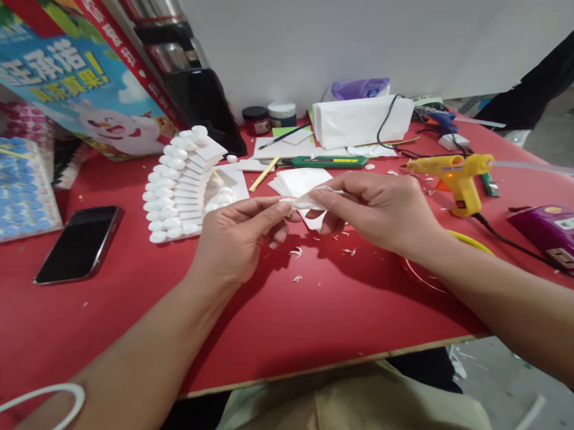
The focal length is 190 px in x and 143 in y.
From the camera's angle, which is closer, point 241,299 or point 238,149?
point 241,299

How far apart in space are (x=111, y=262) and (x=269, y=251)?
221 millimetres

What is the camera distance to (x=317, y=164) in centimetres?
33.2

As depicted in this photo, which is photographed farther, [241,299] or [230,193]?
[230,193]

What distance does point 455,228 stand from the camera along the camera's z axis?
0.831ft

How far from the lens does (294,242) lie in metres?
0.256

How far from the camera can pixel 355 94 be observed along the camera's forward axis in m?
0.370

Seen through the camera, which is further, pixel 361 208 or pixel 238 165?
pixel 238 165

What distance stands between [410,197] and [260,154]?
11.83 inches

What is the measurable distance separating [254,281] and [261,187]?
0.652 ft

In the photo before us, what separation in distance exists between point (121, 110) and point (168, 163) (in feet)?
0.472

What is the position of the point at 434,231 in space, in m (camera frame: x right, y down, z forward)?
(0.109, 0.016, 0.134)

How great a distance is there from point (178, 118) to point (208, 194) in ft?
0.689

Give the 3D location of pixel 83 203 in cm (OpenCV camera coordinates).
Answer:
(-36.1, -2.8, 33.9)

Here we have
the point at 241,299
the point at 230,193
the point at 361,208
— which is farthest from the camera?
the point at 230,193

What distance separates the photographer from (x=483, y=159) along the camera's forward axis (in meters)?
0.206

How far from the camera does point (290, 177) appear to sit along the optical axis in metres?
0.312

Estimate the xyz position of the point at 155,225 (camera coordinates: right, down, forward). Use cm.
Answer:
(-18.3, 2.0, 26.1)

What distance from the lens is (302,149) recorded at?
0.364 metres

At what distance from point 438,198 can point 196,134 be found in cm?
38.4

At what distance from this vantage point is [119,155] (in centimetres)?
37.8

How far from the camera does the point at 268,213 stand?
17.1 centimetres

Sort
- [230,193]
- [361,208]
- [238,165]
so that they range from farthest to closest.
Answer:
1. [238,165]
2. [230,193]
3. [361,208]
